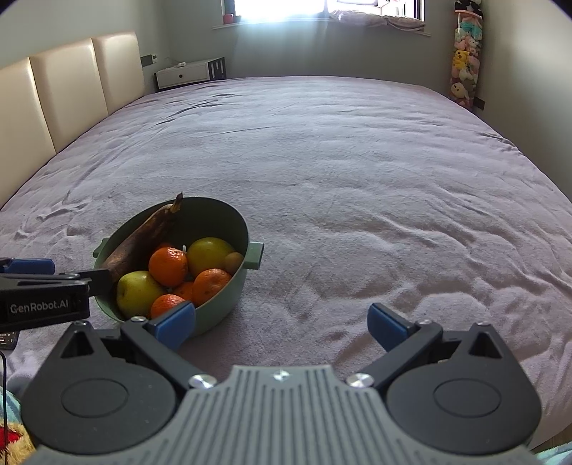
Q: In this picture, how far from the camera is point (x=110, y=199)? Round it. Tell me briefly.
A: The range from the camera to point (x=110, y=199) is 51 centimetres.
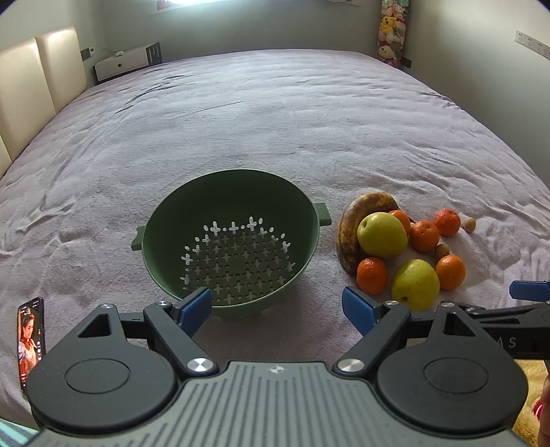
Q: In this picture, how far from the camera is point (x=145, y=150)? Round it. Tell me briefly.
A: The range from the camera to point (x=145, y=150) is 55 centimetres.
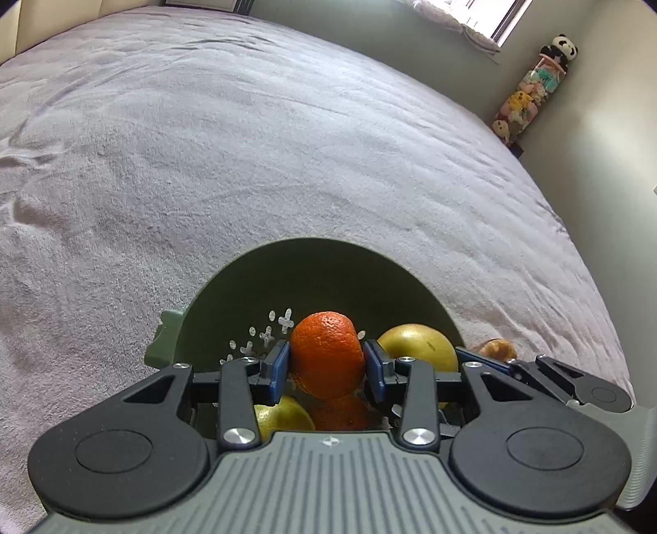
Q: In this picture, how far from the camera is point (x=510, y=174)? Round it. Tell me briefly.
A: The range from the camera to point (x=510, y=174) is 92 centimetres.
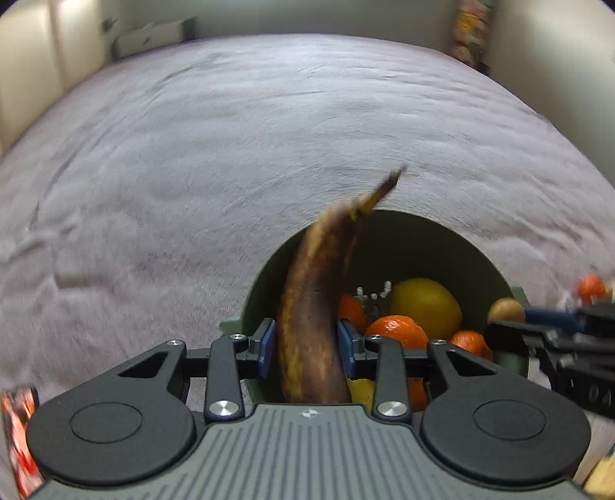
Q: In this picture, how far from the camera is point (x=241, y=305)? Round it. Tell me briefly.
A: The range from the camera to point (x=241, y=305) is 25 centimetres.
